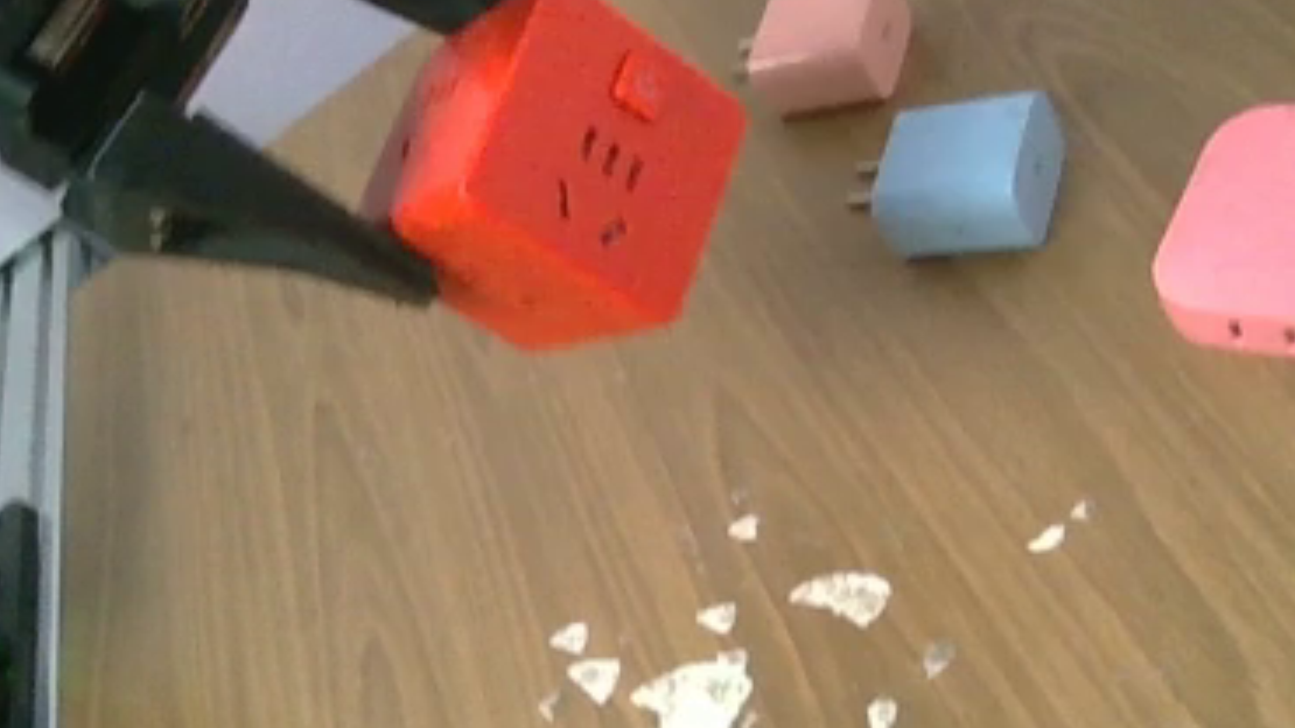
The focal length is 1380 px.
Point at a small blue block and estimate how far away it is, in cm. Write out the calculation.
Pixel: (967, 169)
Endpoints: (874, 182), (1063, 168)
Span in pixels = √((1063 − 874)² + (182 − 168)²) = 190 px
Physical span ≈ 5.2 cm
Distance = focal length × physical span ÷ span in pixels = 1380 × 5.2 ÷ 190 = 37.8 cm
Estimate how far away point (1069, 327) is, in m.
0.36
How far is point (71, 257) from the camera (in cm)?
72.7
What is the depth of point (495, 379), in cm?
47.2
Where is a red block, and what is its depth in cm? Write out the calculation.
Pixel: (554, 169)
Endpoints: (422, 75), (690, 273)
Span in pixels = √((690 − 422)² + (273 − 75)²) = 333 px
Physical span ≈ 7.8 cm
Distance = focal length × physical span ÷ span in pixels = 1380 × 7.8 ÷ 333 = 32.3 cm
